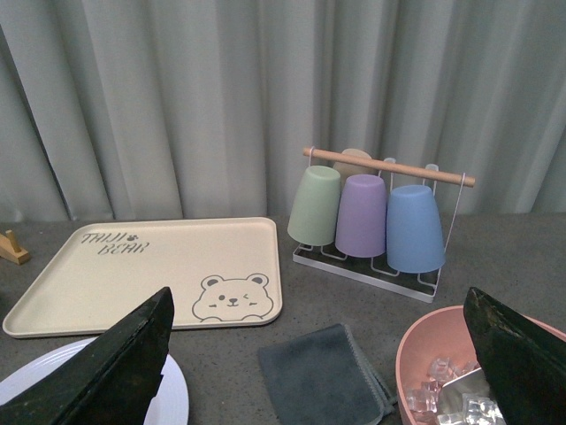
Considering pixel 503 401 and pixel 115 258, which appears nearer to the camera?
pixel 503 401

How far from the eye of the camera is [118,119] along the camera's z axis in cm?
60.6

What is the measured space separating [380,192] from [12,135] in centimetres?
63.7

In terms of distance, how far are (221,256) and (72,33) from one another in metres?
0.437

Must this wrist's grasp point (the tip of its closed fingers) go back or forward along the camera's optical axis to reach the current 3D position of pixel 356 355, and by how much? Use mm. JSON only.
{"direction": "forward", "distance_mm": 311}

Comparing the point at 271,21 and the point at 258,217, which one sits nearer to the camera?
the point at 271,21

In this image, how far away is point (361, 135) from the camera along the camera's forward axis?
66.6cm

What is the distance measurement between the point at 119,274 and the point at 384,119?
55.3cm

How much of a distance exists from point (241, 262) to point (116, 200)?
0.320 meters

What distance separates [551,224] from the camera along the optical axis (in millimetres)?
684

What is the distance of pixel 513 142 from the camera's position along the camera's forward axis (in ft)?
2.234

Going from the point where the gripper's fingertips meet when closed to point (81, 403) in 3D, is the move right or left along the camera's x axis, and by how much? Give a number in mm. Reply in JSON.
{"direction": "left", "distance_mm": 44}

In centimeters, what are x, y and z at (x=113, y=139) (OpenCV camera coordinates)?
(-31.4, -14.3, 64.8)

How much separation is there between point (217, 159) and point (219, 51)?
0.619 feet

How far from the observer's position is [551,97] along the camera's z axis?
623 millimetres

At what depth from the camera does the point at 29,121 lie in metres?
0.619

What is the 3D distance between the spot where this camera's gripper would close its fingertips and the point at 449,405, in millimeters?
314

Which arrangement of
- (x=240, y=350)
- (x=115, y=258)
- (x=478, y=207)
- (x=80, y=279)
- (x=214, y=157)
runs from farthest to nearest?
(x=478, y=207) → (x=214, y=157) → (x=115, y=258) → (x=80, y=279) → (x=240, y=350)

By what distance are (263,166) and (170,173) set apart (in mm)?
181

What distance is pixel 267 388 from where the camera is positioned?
1.274 ft

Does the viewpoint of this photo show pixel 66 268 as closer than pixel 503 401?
No

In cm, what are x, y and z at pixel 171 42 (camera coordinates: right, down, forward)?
(-18.2, -28.3, 56.7)

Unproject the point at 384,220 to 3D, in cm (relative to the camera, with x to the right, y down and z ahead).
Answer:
(14.1, 0.6, 49.3)

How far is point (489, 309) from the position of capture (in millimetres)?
89

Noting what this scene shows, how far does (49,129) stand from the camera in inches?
23.86

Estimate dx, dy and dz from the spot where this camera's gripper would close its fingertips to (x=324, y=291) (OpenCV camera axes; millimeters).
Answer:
(53, 90, 428)

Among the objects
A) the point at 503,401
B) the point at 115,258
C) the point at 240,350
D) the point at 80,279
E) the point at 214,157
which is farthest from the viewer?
the point at 214,157
